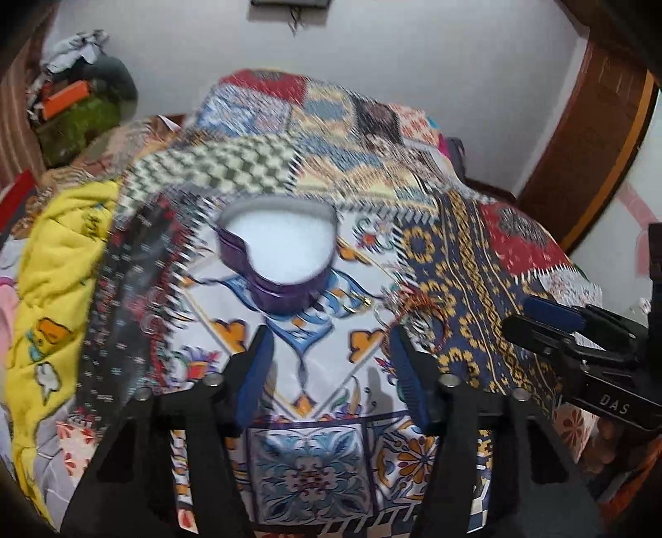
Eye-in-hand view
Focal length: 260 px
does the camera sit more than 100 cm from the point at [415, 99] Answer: Yes
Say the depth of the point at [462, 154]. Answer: 138.3 cm
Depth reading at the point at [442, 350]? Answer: 18.4 cm
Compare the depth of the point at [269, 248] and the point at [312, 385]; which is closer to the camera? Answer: The point at [312, 385]
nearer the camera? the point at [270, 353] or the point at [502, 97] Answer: The point at [270, 353]
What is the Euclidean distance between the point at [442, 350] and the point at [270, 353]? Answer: 14.5 cm
